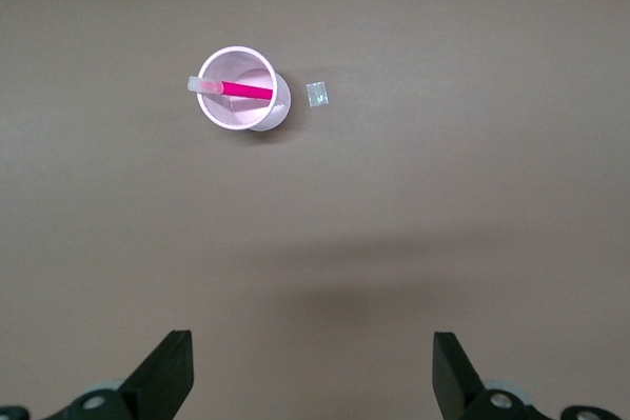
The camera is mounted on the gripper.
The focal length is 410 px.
How far left/right must the TCP travel to sit in line with the pink marker at [197, 84]?
a: 14 cm to the right b: 14 cm to the left
-> b
Say whether the small pale scrap at [317, 92] is less than 20 cm from the pincer tips.
a: Yes b: No
-> b
The pink marker at [197, 84] — how far ahead of the fingertips along the approach axis?
a: 97 cm b: 28 cm c: 52 cm
-> b
Determine, in the wrist camera frame, whether the TCP must shift up or down to point straight at the pink marker at [197, 84].
a: down b: up
-> b
